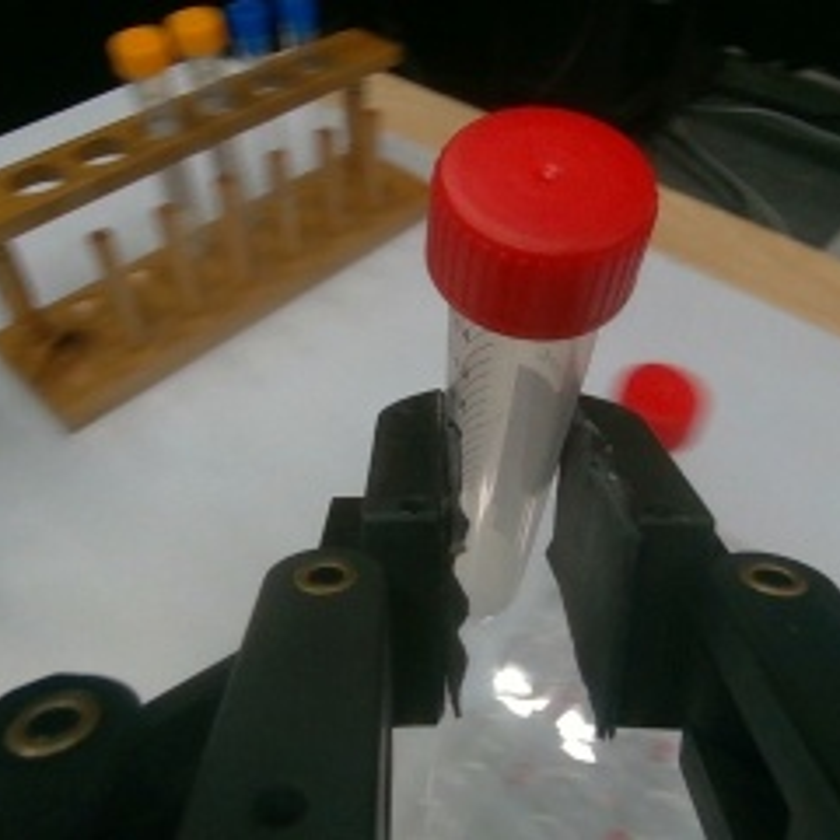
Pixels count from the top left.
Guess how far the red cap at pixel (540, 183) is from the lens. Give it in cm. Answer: 5.6
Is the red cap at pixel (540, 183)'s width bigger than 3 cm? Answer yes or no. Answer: no
